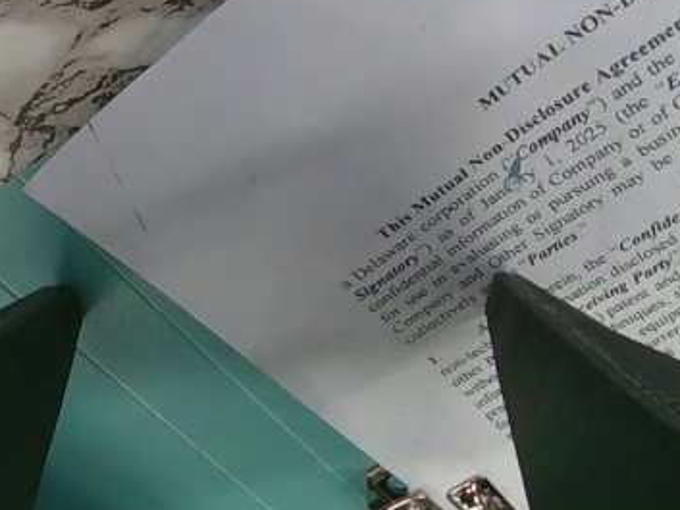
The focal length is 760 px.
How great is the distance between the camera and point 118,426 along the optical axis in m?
0.173

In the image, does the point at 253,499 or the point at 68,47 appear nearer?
the point at 68,47

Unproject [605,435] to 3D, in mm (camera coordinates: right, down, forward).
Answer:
(32, 22, 94)

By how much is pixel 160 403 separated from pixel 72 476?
1.33 inches

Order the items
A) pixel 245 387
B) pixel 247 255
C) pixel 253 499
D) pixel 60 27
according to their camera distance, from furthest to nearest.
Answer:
pixel 253 499 > pixel 245 387 > pixel 247 255 > pixel 60 27

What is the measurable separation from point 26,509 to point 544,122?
0.110 meters

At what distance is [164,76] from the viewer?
0.410ft

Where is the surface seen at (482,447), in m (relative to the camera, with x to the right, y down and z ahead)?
(0.033, 0.045, 0.181)

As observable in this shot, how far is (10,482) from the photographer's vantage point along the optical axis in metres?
0.118

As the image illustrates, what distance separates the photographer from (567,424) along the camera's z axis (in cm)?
10.7

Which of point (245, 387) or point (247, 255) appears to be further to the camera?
point (245, 387)

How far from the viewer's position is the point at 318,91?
0.128 m

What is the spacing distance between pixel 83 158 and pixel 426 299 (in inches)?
2.85

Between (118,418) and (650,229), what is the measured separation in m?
0.120

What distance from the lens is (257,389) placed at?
0.168m

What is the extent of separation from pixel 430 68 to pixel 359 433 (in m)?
0.089

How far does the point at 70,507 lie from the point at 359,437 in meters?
0.075

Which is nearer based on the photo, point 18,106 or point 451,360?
point 18,106

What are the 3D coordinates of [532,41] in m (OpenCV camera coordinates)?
(0.032, -0.036, 0.125)

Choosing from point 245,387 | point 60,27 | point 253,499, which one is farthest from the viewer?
point 253,499

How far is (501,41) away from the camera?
12.5 centimetres

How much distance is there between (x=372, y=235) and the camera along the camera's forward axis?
0.478 feet

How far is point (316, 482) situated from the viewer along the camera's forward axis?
0.187 m
